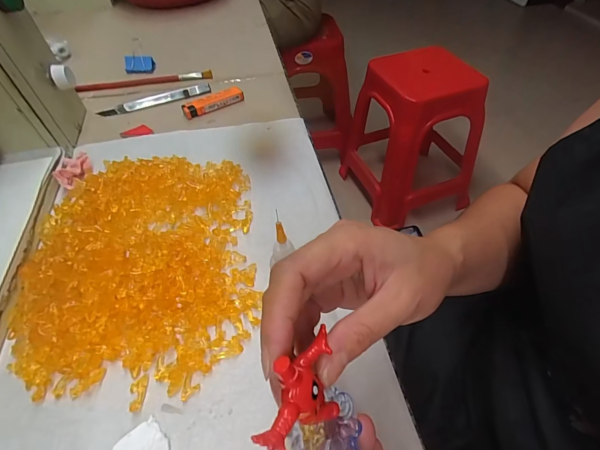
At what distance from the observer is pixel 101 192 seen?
34.1cm

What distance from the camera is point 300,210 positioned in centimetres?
34.4

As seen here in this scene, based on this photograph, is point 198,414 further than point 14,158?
No

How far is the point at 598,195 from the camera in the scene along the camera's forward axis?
0.19 m

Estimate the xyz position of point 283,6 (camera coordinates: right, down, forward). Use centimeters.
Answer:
(-4.5, -63.2, 101.0)

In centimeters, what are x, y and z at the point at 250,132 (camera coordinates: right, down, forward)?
(-5.8, -11.2, 42.5)

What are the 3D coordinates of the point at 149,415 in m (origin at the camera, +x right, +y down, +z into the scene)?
(-0.099, 0.126, 0.235)

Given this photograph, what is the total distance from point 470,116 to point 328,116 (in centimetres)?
90.2

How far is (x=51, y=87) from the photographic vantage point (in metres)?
0.40

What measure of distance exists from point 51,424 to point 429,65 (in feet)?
3.57

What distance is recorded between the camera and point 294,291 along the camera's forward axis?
0.460ft

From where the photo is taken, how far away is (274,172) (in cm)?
38.2

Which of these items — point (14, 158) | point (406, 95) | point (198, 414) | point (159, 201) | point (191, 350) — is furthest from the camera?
point (406, 95)

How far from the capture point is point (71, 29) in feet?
2.41

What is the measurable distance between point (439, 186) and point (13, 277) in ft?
3.69

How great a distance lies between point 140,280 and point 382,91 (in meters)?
0.93

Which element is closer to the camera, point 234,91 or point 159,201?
point 159,201

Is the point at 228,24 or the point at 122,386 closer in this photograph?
the point at 122,386

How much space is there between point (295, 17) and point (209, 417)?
110.4cm

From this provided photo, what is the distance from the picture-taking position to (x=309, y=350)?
140 millimetres

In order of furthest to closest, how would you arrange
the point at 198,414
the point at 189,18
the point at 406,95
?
the point at 406,95 → the point at 189,18 → the point at 198,414

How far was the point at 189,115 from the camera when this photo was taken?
44.9cm
